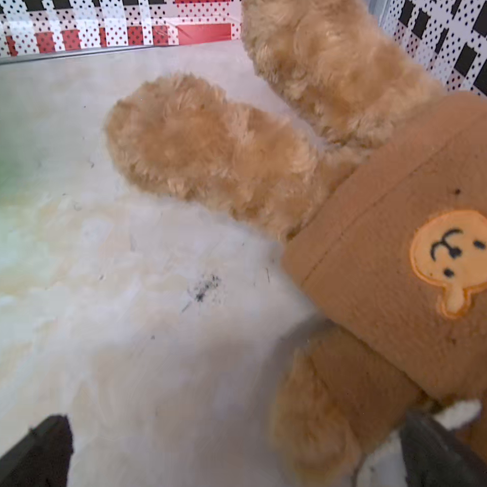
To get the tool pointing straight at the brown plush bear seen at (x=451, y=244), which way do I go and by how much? right by 90 millimetres; up by 28 millimetres
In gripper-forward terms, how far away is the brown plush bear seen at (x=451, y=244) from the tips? 64 millimetres
